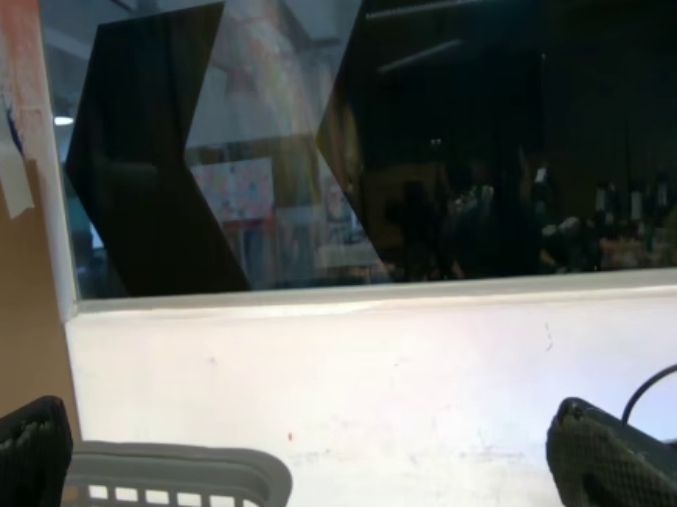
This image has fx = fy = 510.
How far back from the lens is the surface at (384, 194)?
Measured from the camera, the surface at (384, 194) is 70.4 cm away.
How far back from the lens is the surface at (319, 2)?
Measured from the camera, the surface at (319, 2) is 67.7 cm away.
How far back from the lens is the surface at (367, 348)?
Measured from the camera, the surface at (367, 348) is 69.3 cm away.
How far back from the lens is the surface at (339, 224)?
Measured from the camera, the surface at (339, 224) is 71.9 cm away.
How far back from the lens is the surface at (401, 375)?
Measured from the camera, the surface at (401, 375) is 69.2 cm away.
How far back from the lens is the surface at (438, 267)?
Measured from the camera, the surface at (438, 267) is 70.9 cm away.
